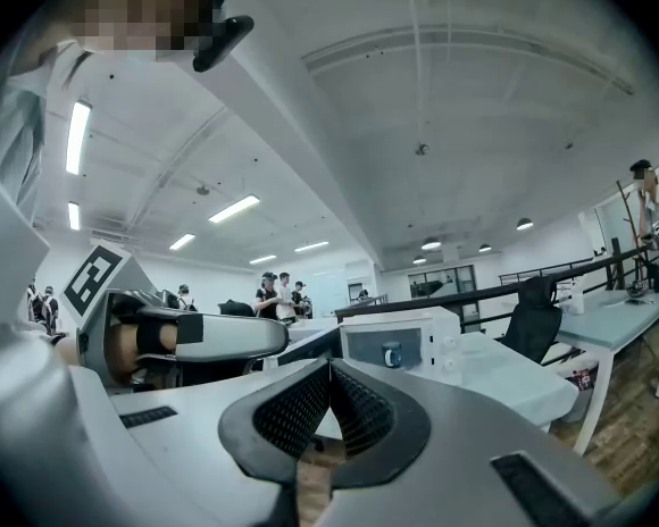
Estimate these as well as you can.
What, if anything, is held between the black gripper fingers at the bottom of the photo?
Nothing

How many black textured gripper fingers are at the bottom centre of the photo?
Two

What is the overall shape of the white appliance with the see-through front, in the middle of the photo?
Boxy and rectangular

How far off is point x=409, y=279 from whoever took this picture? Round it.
Point x=409, y=279 sits about 22 ft away.

